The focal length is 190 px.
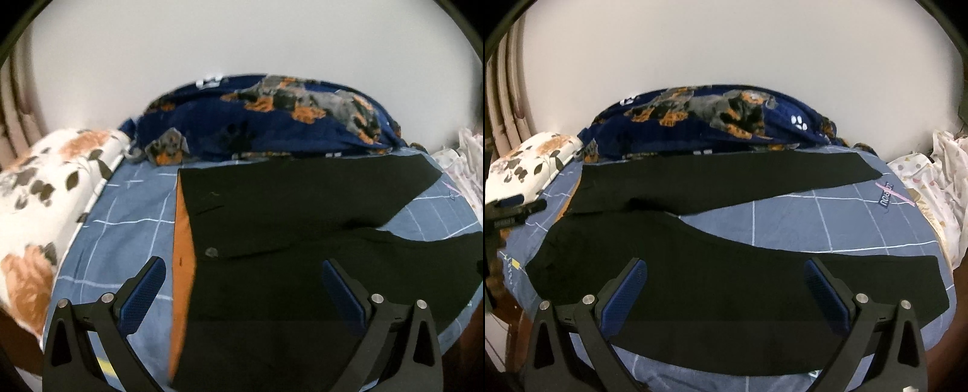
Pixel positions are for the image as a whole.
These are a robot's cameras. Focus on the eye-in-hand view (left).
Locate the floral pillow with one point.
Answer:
(45, 193)

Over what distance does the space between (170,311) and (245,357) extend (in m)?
0.10

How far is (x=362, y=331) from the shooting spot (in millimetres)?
52

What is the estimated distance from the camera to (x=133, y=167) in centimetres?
40.5

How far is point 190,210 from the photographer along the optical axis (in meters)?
0.28

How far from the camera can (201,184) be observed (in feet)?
1.06

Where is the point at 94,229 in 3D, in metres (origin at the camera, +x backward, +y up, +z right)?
(-0.270, -0.050, -0.283)

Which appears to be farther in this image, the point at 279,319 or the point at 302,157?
the point at 302,157

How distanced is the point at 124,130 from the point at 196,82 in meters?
0.26

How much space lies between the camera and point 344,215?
24.9cm

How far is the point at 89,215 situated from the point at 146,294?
349 mm

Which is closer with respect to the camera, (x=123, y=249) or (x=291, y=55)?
(x=123, y=249)

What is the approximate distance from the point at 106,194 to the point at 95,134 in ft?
0.81

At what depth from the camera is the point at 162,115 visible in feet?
1.39

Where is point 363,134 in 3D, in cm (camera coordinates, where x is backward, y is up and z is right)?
(-37.2, 17.6, 30.7)

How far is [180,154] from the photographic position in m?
0.39

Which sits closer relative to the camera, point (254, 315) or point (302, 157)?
point (254, 315)

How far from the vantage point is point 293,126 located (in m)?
0.36
